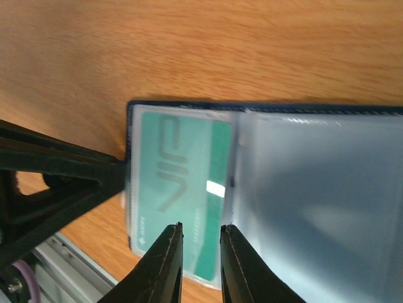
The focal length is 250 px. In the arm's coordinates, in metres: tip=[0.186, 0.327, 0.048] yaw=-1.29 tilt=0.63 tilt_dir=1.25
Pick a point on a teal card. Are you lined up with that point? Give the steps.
Teal card: pixel (182, 183)
Spot straight below the gripper: (235, 212)
Error right in the image ≈ -0.029 m
Error up in the image ≈ 0.011 m
Image right, in the arm's axes = (cos(yaw), sin(yaw)) = (cos(-1.29), sin(-1.29)) = (0.277, -0.961)
Image up, in the arm's axes = (-sin(yaw), cos(yaw)) = (0.961, 0.277)
Move = error right × image right + error up × image up = -0.029 × (0.277, -0.961) + 0.011 × (0.961, 0.277) = (0.003, 0.031) m
Goal = tip + move = (0.186, 0.327) + (0.003, 0.031) = (0.189, 0.358) m
Distance to move = √(0.003² + 0.031²) = 0.031 m
Lined up (within 0.02 m)? 0.031 ≥ 0.02, so no
